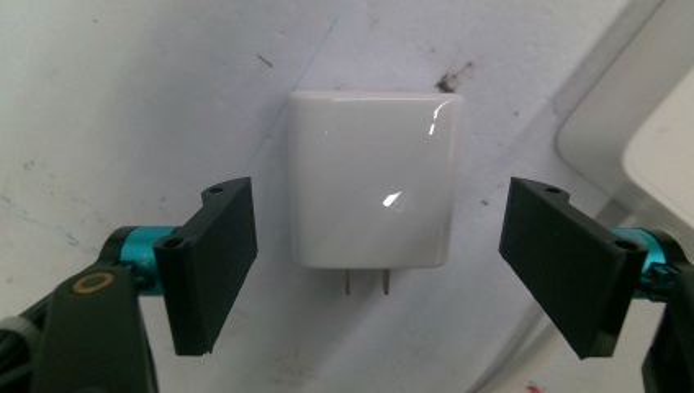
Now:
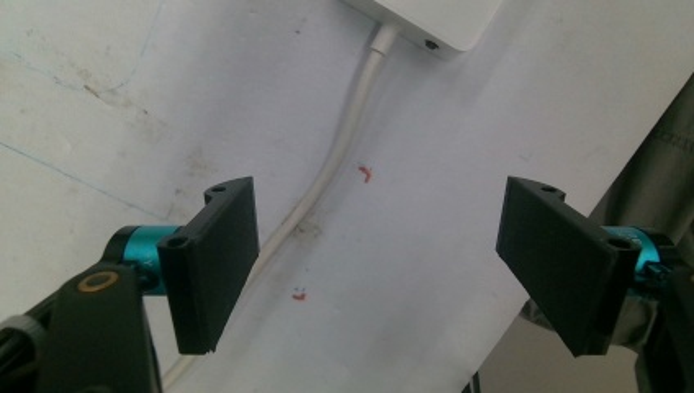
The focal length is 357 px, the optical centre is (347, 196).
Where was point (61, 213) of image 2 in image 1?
out of view
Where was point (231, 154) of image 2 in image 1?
[345, 361]
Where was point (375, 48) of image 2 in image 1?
hidden
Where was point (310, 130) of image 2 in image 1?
[473, 337]
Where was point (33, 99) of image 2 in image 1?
[25, 263]
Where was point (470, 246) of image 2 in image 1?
out of view
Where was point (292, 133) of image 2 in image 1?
[445, 339]
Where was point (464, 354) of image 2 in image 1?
out of view
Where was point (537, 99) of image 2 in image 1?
out of view
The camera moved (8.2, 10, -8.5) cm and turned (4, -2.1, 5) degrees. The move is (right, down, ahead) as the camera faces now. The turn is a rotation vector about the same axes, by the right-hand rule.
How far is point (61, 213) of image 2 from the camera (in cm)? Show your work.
Same point in image 1: out of view, so can't triangulate
Depth ≈ 22.7 cm
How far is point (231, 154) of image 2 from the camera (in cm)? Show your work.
Same point in image 1: (345, 361)
Lens distortion: small
With the camera's turn undone = (345, 361) rotated by (-4, 2.1, -5) degrees = (374, 391)
Shift in y = 391 - 154 = 237 px
Pixels from centre = 391 - 196 = 195 px
Depth = (focal length * move down - pixels from centre * move ahead) / shift = (357 * 10 - 195 * (-8.5)) / 237 = (3570 - (-1657.5)) / 237 = 5227.5 / 237 = 22.1 cm
